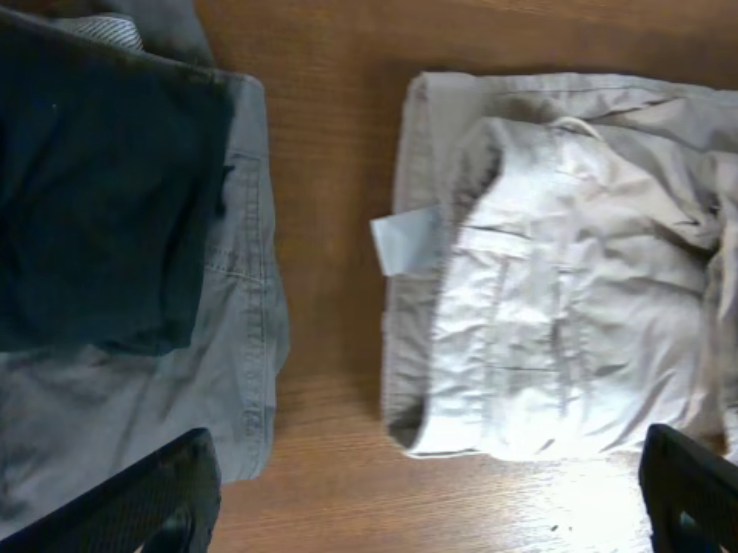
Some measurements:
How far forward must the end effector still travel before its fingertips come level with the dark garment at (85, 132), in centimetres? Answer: ~14.1 centimetres.
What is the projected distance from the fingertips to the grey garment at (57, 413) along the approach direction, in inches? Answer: ~4.2 inches.
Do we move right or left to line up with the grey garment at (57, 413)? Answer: Left.
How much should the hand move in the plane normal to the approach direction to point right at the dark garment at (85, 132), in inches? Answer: Left 5.7 inches, up 1.4 inches.
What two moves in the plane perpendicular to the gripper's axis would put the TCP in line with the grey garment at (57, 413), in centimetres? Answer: Left 17.3 centimetres, down 8.5 centimetres.
